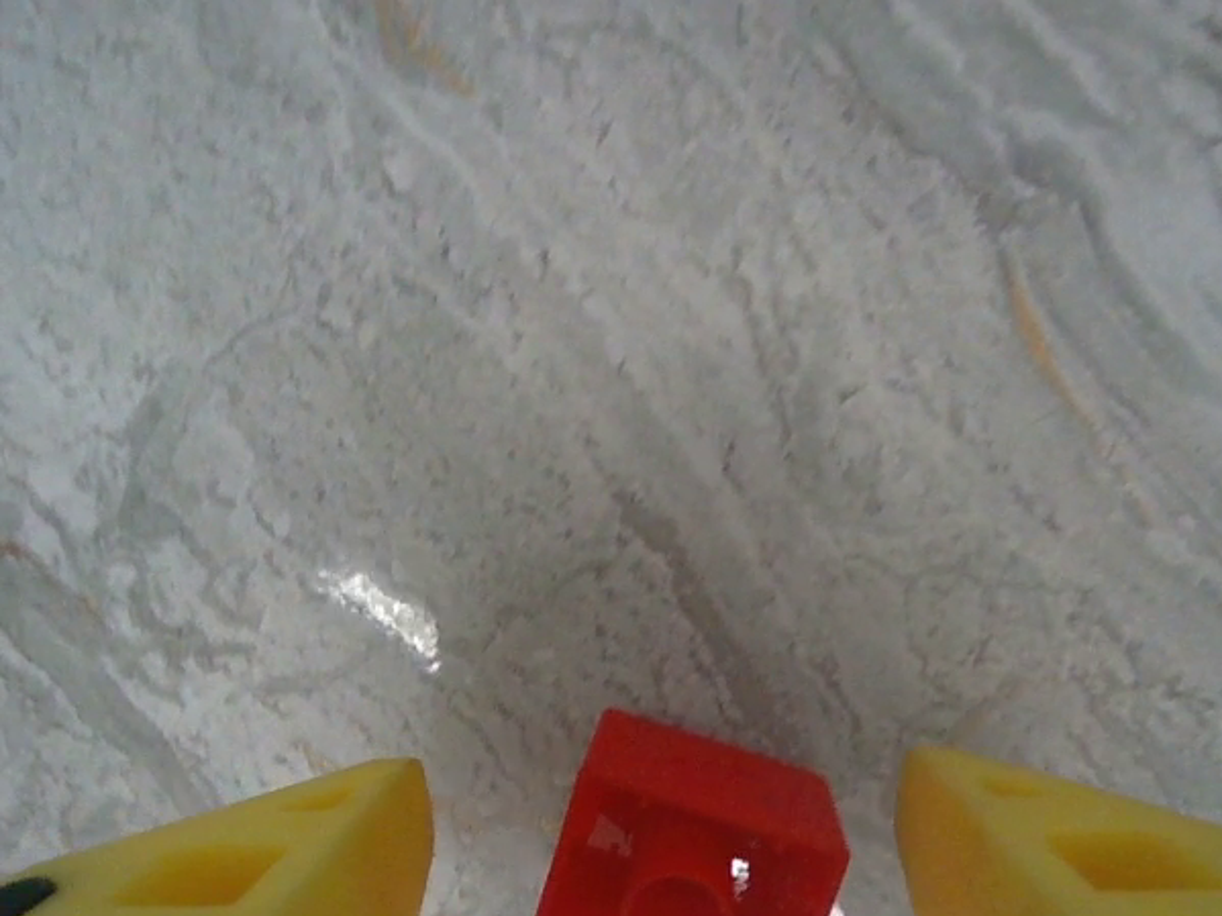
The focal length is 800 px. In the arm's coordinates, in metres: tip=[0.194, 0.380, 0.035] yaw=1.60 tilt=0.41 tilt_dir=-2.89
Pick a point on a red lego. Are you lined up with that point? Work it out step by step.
Red lego: at (684, 868)
Going straight down, the gripper lands at: (664, 792)
Error right in the picture ≈ 0.002 m
Error up in the picture ≈ -0.008 m
Picture right, in the arm's axes = (cos(yaw), sin(yaw)) = (cos(1.60), sin(1.60)) = (-0.029, 1.000)
Picture up, in the arm's axes = (-sin(yaw), cos(yaw)) = (-1.000, -0.029)
Move = error right × picture right + error up × picture up = 0.002 × (-0.029, 1.000) + (-0.008) × (-1.000, -0.029) = (0.008, 0.002) m
New position = tip + move = (0.194, 0.380) + (0.008, 0.002) = (0.202, 0.382) m
Length of the move = √(0.008² + 0.002²) = 0.008 m
Lined up (within 0.02 m)? 0.008 < 0.02, so yes
